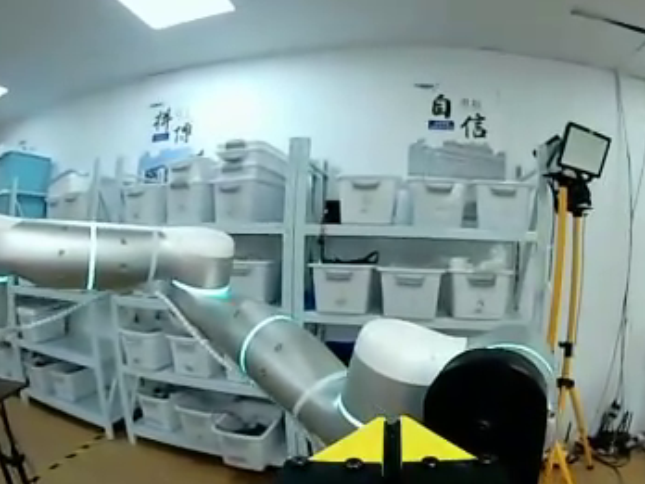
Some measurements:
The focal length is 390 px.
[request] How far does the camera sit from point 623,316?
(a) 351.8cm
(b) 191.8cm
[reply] (b)
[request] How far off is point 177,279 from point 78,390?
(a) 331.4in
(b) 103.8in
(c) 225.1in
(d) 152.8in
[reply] (b)
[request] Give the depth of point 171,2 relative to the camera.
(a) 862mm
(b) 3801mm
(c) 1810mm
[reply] (c)
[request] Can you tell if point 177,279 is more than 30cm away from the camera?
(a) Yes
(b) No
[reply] (a)
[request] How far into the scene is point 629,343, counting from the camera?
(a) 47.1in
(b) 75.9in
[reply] (b)
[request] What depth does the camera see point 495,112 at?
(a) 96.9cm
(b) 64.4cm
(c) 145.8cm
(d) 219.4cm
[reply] (d)
